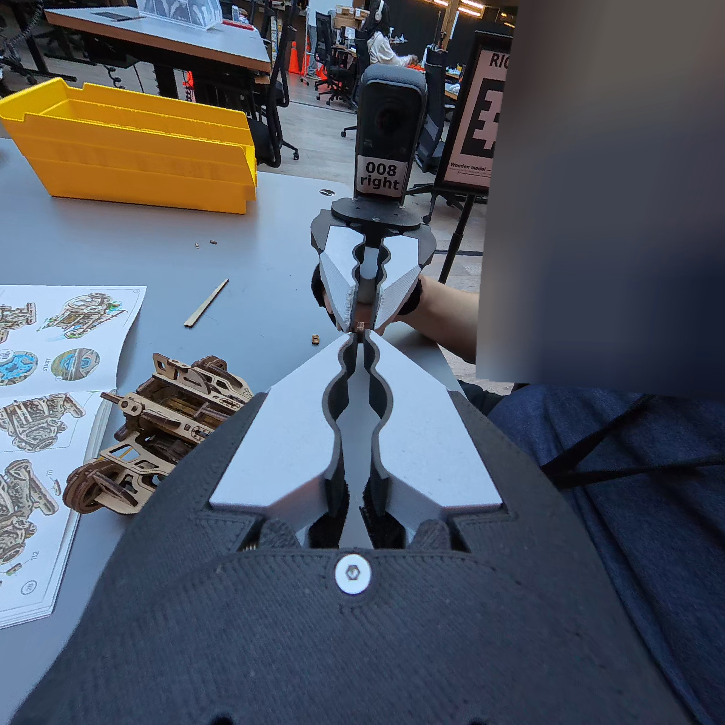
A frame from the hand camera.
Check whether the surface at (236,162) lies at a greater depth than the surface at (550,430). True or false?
True

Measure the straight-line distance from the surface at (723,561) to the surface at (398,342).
0.290 m

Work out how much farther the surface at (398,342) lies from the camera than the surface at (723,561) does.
0.204 m

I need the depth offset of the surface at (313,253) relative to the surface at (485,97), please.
-0.248 m

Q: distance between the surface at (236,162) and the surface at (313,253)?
0.169 m

